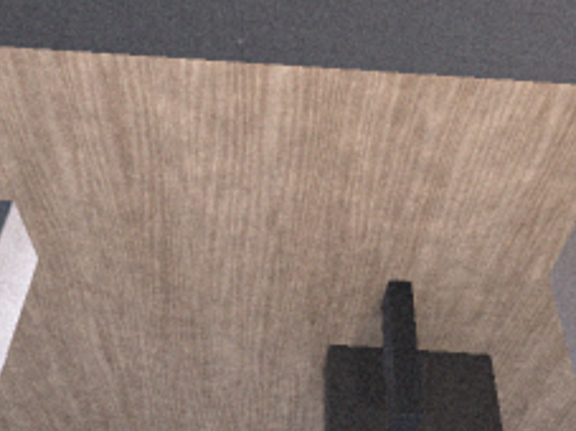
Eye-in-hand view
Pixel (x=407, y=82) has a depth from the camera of 1.24 m.
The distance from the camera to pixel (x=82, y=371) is 2.19 m.
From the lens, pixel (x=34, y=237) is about 1.65 m away.
